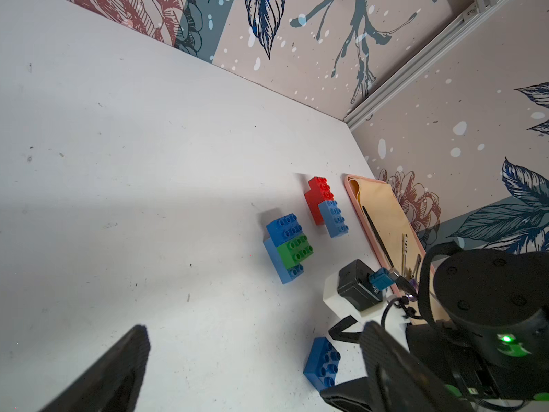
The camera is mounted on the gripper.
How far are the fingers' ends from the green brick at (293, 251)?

232 mm

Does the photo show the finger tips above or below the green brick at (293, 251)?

below

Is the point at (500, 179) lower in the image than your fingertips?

no

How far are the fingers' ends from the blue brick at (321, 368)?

245 mm

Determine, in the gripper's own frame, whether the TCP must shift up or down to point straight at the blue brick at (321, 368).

down

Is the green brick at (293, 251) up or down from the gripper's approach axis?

down

